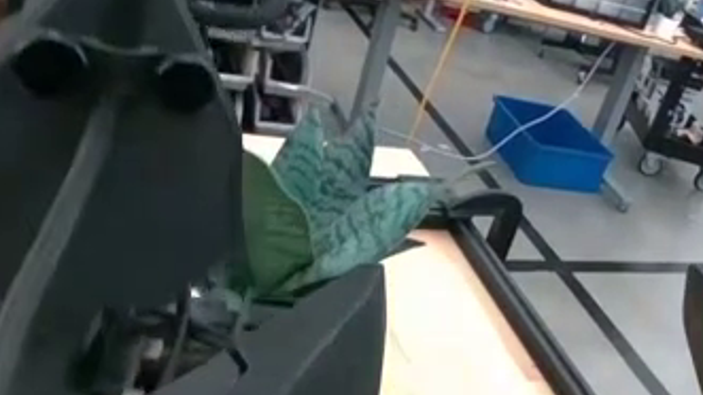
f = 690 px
**Which one is closer to the lens, the surface at (x=160, y=213) or the surface at (x=400, y=115), in this image?**
The surface at (x=160, y=213).

**From the camera's viewpoint, is the surface at (x=659, y=230) closer in than the surface at (x=655, y=60)?**
Yes.

**Between the surface at (x=444, y=130) and the surface at (x=136, y=241), which is nearer the lens?**
The surface at (x=136, y=241).

**Let me know the depth of the surface at (x=28, y=128).**
0.5 ft.

